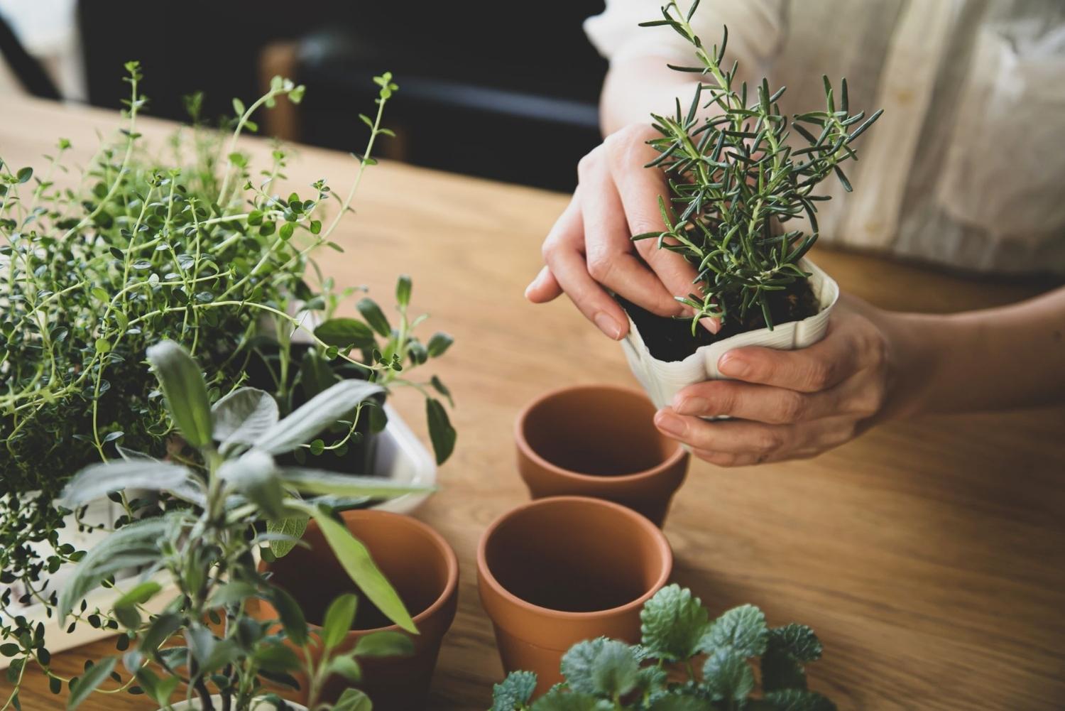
the terracotta pot at <566, 578> real width	8.4 centimeters
dist the terracotta pot at <566, 578> to the textured white planter at <708, 355>	12.1 centimeters
